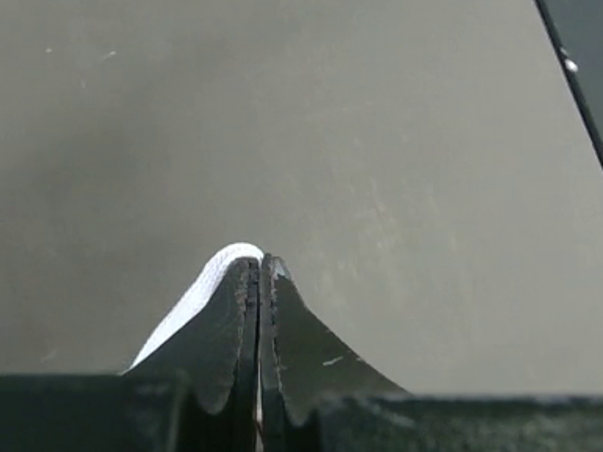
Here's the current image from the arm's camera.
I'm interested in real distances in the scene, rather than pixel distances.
From the point at [337, 14], how far is the point at [64, 124]? A rough figure will do.
About 0.12m
How far would I have to move to get from the point at [431, 216] to the point at [94, 261] in a straight line? A rough figure will do.
About 0.14m
distance camera the point at [558, 258]
A rough figure will do.
About 0.26m
Give me the range from the camera to the point at [542, 30]. A rough figure will do.
About 0.26m
The point at [64, 124] is how far from the camera? A rough figure will do.
About 0.23m
Tell me how far it is between the point at [542, 30] and the point at [558, 258]. A rough figure will do.
About 0.09m
